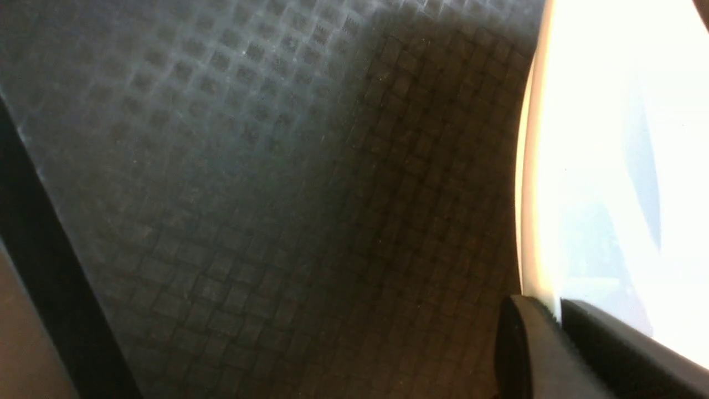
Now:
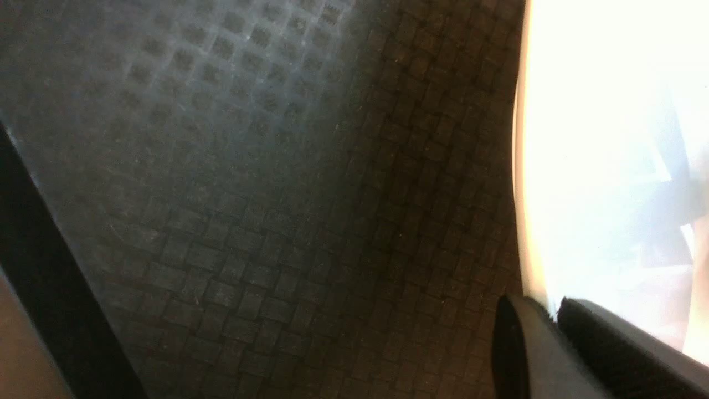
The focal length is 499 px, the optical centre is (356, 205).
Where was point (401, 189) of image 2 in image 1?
[381, 198]
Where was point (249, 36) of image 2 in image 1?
[244, 52]
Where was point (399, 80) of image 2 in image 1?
[382, 97]
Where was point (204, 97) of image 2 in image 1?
[200, 105]
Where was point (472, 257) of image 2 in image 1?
[447, 265]
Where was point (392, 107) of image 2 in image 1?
[375, 122]
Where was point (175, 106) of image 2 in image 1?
[173, 113]
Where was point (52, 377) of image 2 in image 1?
[46, 360]
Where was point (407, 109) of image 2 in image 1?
[389, 124]
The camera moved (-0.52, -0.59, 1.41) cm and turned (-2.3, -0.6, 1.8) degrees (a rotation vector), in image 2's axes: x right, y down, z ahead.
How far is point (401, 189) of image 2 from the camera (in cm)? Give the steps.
Match in image 1: (381, 198)
Lens distortion: small
Corrected for the turn = (381, 198) rotated by (2.3, 0.6, -1.8) degrees = (386, 177)
Disparity in x = 386 - 401 = -15 px
Pixels from centre = 386 - 356 = 30 px
Depth = (focal length * move right - pixels from centre * move ahead) / disparity = (499 * (-0.52) - 30 * 1.41) / (-15) = (-259.48 - 42.3) / (-15) = -301.78 / (-15) = 20.1 cm
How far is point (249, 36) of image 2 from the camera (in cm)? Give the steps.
Match in image 1: (244, 52)
Lens distortion: small
Corrected for the turn = (244, 52) rotated by (2.3, 0.6, -1.8) degrees = (243, 34)
Disparity in x = 243 - 249 = -6 px, too small to triangulate
Depth ≈ 18.2 cm
